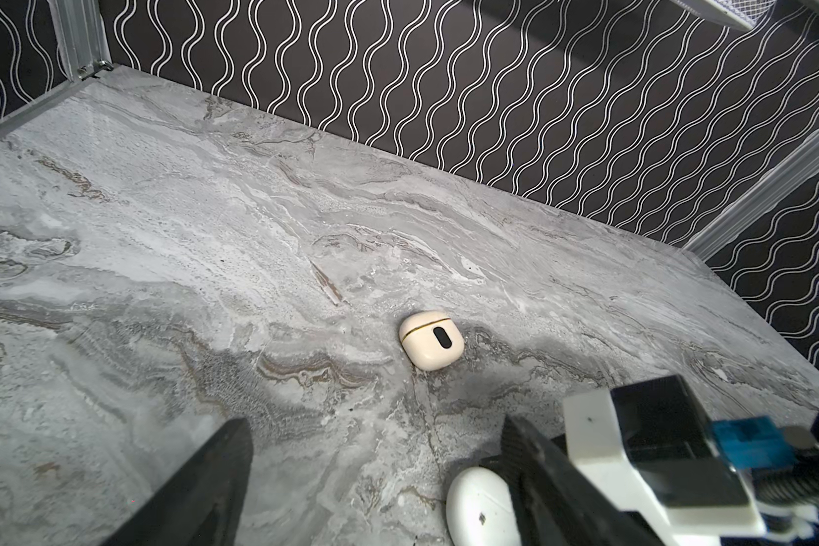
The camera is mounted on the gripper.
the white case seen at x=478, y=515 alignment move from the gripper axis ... right by 6.0 centimeters, down by 13.2 centimeters
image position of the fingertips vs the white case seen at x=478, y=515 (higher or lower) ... higher
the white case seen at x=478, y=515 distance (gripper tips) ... 15.3 centimeters
